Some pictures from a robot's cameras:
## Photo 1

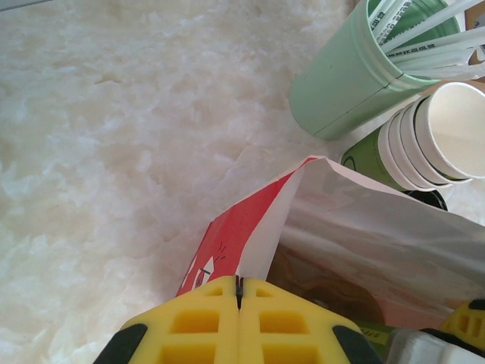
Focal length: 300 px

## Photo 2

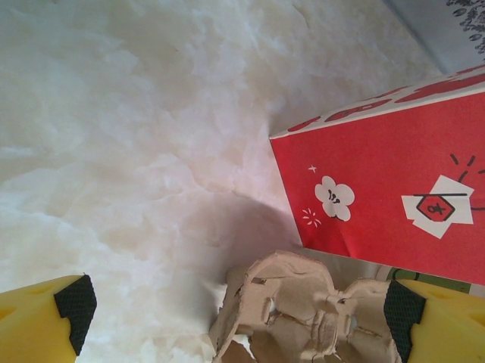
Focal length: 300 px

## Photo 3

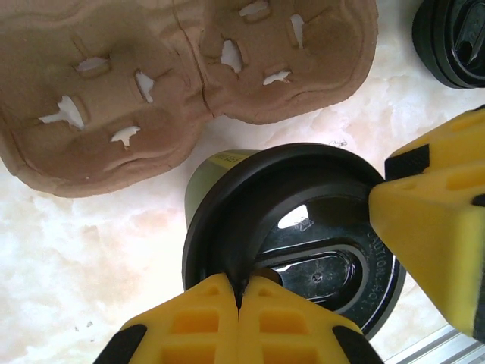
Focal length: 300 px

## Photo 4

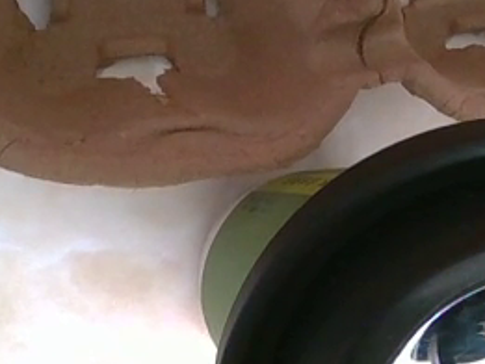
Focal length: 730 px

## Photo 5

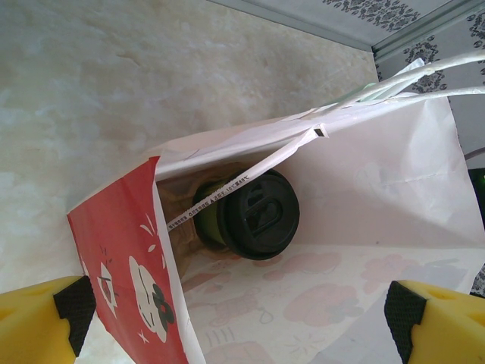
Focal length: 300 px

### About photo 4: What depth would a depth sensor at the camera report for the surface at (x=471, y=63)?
21.0cm

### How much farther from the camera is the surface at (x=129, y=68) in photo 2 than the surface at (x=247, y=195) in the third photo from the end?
10.2cm

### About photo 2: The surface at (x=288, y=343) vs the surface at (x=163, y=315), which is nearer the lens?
The surface at (x=163, y=315)

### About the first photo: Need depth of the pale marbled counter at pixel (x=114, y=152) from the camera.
32.9cm

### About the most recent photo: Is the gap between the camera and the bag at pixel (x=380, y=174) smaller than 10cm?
No

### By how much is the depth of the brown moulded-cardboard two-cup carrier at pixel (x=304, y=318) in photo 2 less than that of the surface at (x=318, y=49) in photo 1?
18.1cm

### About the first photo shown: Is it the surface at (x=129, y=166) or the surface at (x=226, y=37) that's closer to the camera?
The surface at (x=129, y=166)

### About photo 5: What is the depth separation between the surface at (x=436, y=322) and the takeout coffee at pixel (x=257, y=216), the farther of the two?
19.5cm

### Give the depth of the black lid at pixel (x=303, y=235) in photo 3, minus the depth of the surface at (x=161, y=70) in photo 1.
-26.4cm

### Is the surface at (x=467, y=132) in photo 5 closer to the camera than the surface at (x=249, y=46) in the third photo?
No

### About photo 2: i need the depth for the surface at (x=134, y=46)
20.1cm

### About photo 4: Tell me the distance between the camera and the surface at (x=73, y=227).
20.8cm

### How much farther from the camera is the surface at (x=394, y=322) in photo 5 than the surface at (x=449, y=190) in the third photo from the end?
2.2cm

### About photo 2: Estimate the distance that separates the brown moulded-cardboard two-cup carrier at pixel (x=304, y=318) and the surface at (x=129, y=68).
23.3cm

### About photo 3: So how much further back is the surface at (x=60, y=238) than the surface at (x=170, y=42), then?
4.2cm

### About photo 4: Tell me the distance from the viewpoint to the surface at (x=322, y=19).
19.1cm

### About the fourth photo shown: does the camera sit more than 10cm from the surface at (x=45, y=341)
Yes

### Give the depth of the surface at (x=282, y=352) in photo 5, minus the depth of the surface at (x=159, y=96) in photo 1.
-18.2cm

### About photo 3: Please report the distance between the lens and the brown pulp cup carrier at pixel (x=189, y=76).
16.6cm

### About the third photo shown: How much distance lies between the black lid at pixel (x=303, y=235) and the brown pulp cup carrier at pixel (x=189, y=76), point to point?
11.4cm

